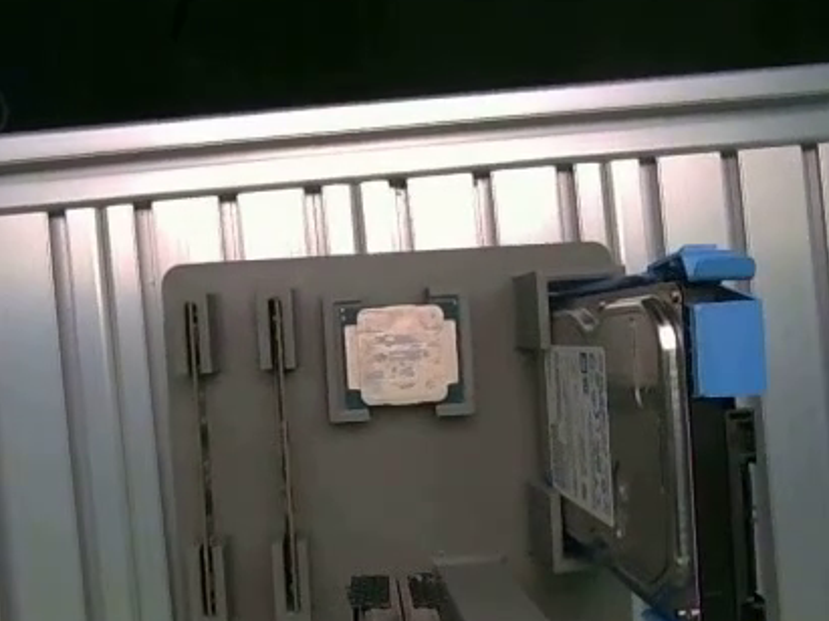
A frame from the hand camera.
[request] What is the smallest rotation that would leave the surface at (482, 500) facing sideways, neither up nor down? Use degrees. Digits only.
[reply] 89
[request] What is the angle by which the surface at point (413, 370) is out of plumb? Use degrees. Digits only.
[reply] 87
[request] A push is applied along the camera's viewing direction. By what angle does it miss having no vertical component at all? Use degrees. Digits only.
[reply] 84
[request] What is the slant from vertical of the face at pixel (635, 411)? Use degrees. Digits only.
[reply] 1
